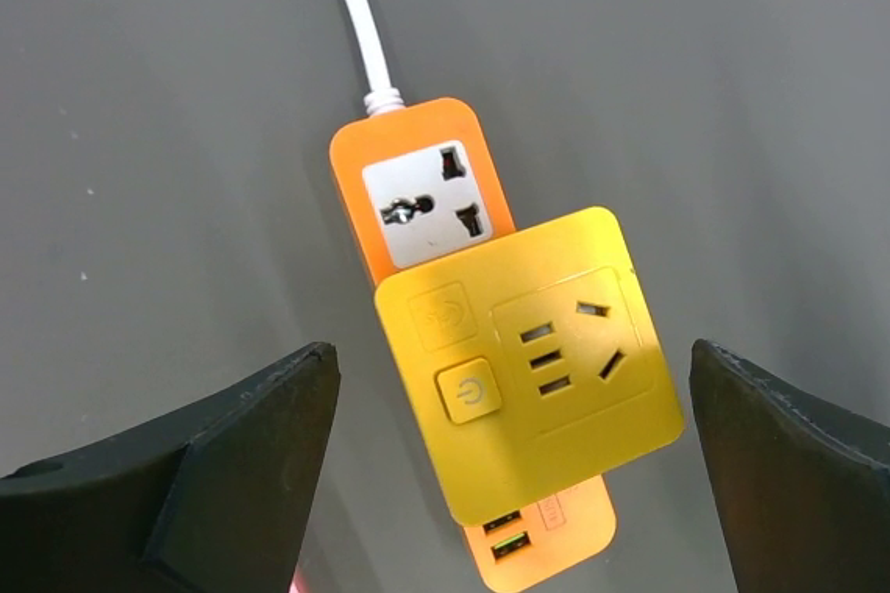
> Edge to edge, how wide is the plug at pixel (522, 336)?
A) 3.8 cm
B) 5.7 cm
B
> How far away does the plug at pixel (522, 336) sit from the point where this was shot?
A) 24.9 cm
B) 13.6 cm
B
